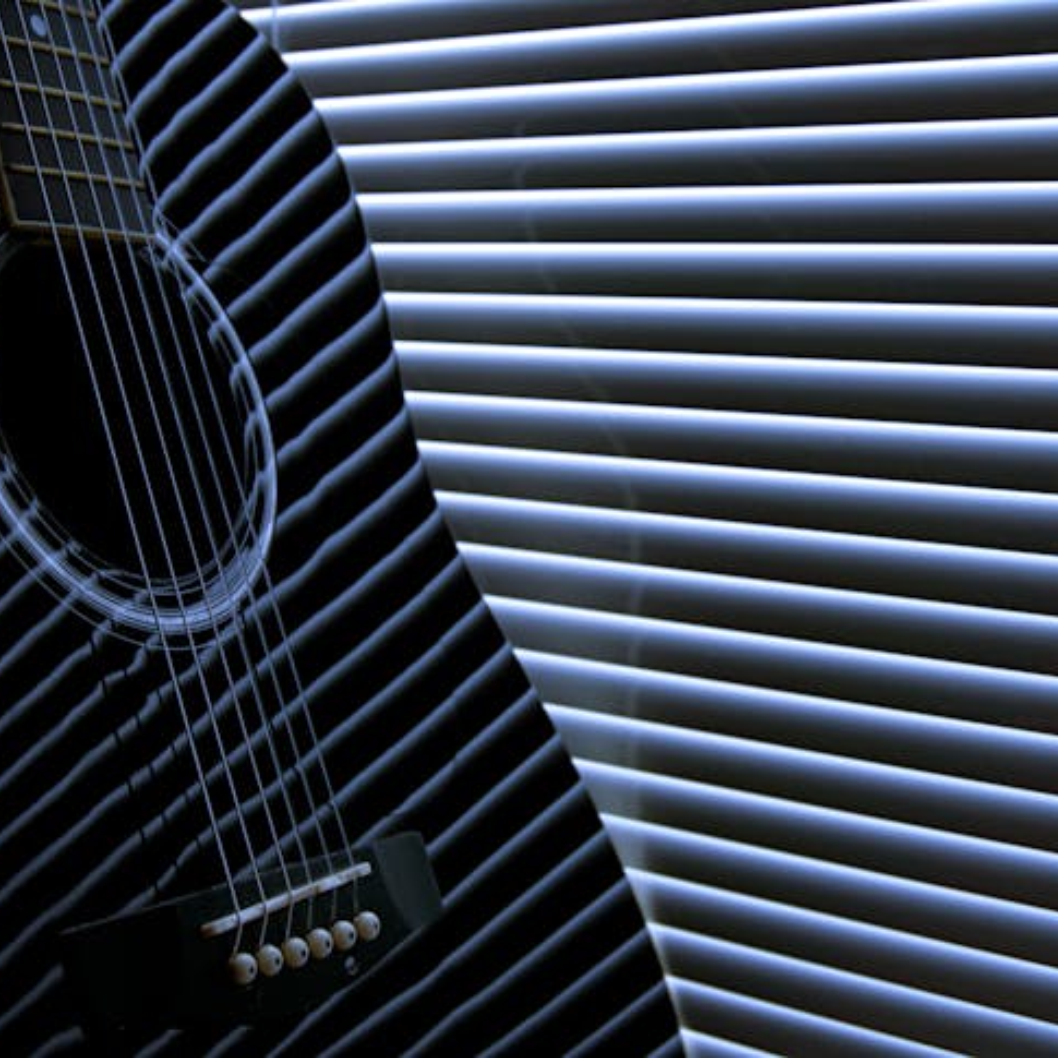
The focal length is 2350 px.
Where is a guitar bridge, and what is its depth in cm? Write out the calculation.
Pixel: (251, 943)
Edge pixels: (77, 995), (435, 886)
Apparent size = sqrt((435 - 77)**2 + (995 - 886)**2) = 374 px
Physical size ~ 11.9 cm
Depth = focal length * physical size / apparent size = 2350 * 11.9 / 374 = 74.8 cm
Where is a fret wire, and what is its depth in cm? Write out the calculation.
Pixel: (73, 175)
Edge pixels: (3, 166), (142, 184)
Apparent size = sqrt((142 - 3)**2 + (184 - 166)**2) = 140 px
Physical size ~ 4.5 cm
Depth = focal length * physical size / apparent size = 2350 * 4.5 / 140 = 75.5 cm
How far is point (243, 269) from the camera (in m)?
0.817
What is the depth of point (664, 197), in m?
0.895
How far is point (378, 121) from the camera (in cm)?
95.4
